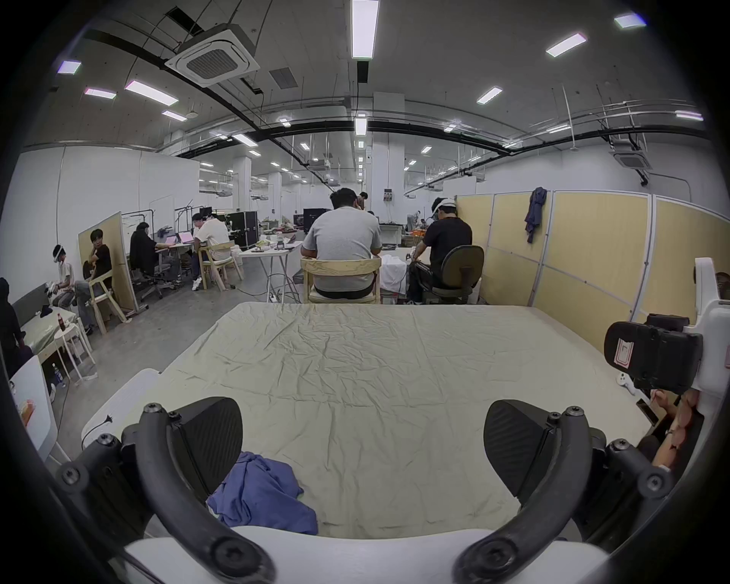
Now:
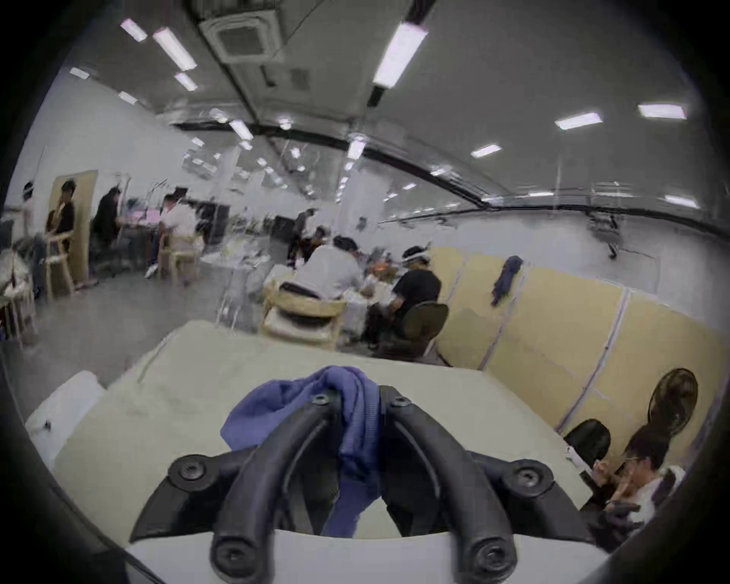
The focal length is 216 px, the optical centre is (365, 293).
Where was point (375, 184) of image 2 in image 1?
[391, 155]
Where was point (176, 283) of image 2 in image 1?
[224, 288]
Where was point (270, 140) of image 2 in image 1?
[276, 141]
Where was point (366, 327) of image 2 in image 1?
[408, 286]
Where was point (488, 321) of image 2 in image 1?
[528, 258]
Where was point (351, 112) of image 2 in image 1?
[344, 93]
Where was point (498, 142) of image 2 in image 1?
[497, 84]
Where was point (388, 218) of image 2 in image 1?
[414, 186]
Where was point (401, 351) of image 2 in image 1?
[445, 301]
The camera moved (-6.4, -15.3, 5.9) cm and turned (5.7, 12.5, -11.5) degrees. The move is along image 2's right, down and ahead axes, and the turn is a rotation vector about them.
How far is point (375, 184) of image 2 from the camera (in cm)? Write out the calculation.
In image 1: (391, 155)
Lens distortion: too large to triangulate
Estimated depth ≈ 626.0 cm
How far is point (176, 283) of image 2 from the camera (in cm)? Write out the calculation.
In image 1: (224, 288)
Lens distortion: too large to triangulate
Estimated depth ≈ 223.2 cm
